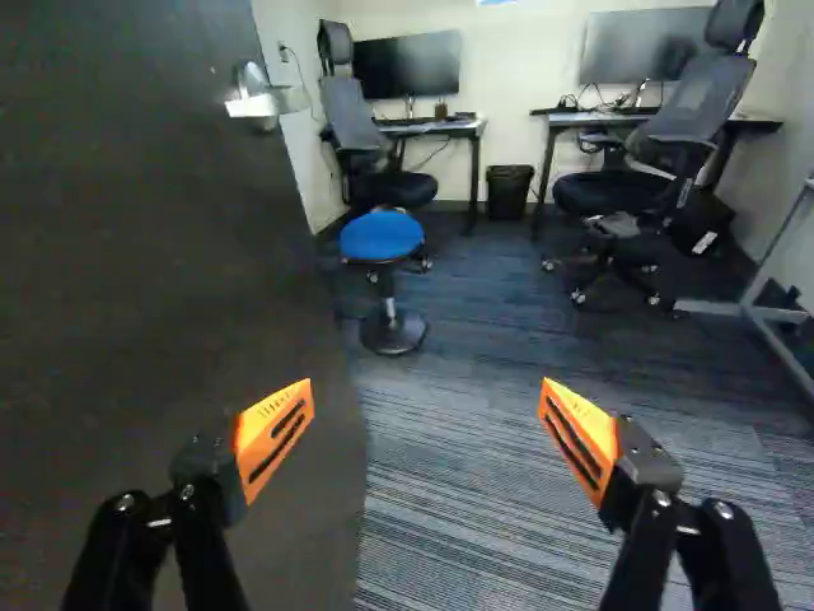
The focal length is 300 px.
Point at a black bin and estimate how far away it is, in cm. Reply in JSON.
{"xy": [510, 181], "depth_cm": 242.5}
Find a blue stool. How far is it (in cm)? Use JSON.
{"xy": [377, 241], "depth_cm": 110.7}
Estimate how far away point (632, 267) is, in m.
1.850
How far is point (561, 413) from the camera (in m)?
0.155
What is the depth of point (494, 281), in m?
1.872
